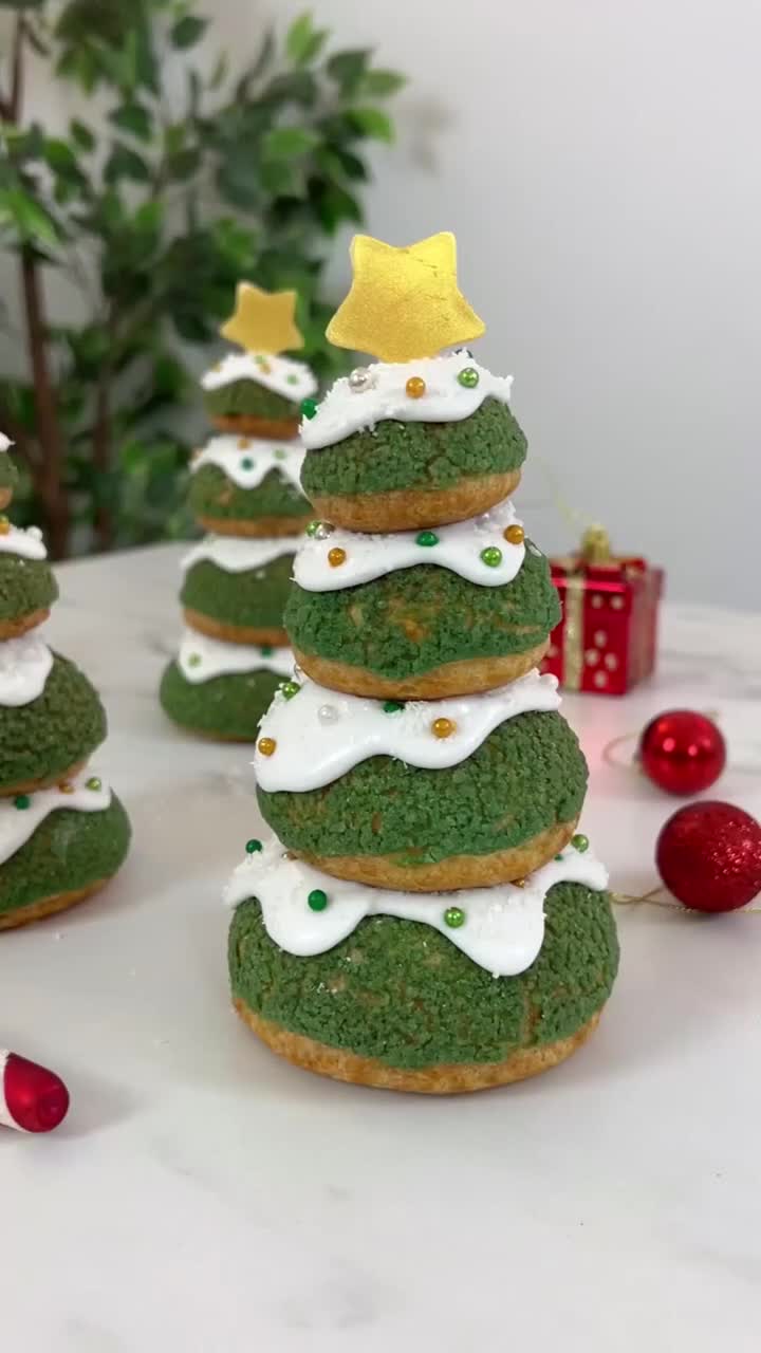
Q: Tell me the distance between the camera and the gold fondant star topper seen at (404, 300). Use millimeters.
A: 367
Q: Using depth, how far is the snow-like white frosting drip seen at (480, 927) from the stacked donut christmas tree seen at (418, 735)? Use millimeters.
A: 37
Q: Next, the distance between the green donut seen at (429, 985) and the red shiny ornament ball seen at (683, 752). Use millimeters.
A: 167
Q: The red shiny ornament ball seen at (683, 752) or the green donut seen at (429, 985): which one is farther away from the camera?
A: red shiny ornament ball
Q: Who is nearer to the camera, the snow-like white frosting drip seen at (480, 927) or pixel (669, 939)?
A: snow-like white frosting drip seen at (480, 927)
